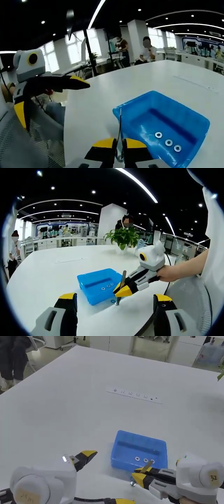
- Of the container @ (x=145, y=114) and pixel (x=177, y=134), which one is farther from the camera? Answer in a sentence.
- The container @ (x=145, y=114) is the farther one.
- Relative to the camera, is pixel (x=89, y=29) farther off than pixel (x=100, y=101)?
- yep
- how far away is pixel (x=181, y=35) from the camera in this shot
Answer in a sentence.
- The depth is 450 cm.
- camera-to-pixel (x=72, y=45) minus camera-to-pixel (x=126, y=94)? Answer in a sentence.
- It's 332 cm farther away.
- Any idea how far the container @ (x=145, y=114) is from pixel (x=177, y=134)? Answer in a sentence.
- It's about 10 cm.
- From the camera, how far is pixel (x=69, y=44)? Answer in a sentence.
- I'd estimate 357 cm.
- Please estimate how far pixel (x=181, y=35) lies from pixel (x=100, y=101). Tell me briefly.
- Close to 789 cm.
